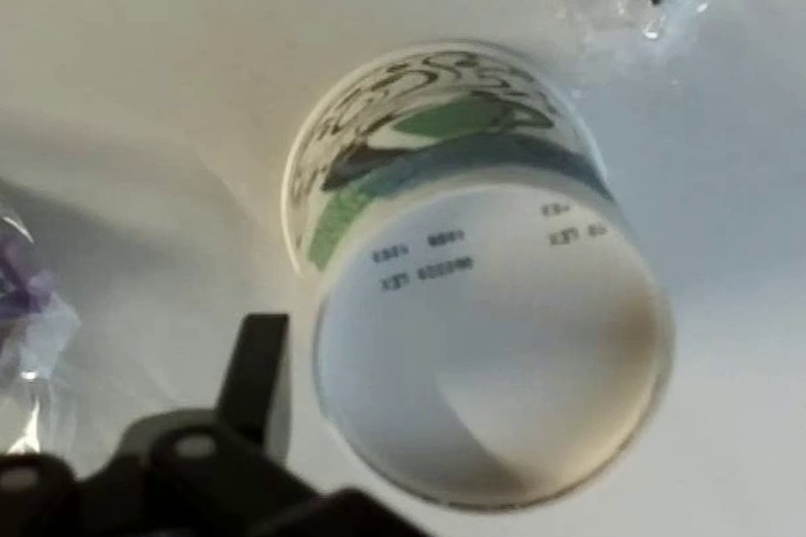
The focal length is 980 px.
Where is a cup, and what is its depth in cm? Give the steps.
Position in the image: (489, 297)
Edges: (313, 348), (617, 208)
Size in pixels = √((617 − 313)² + (348 − 208)²) = 335 px
Actual size ≈ 5.7 cm
Distance from the camera = focal length × actual size / size in pixels = 980 × 5.7 / 335 = 16.7 cm
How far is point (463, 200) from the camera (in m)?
0.165
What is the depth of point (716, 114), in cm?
27.2
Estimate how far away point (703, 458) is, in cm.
30.2
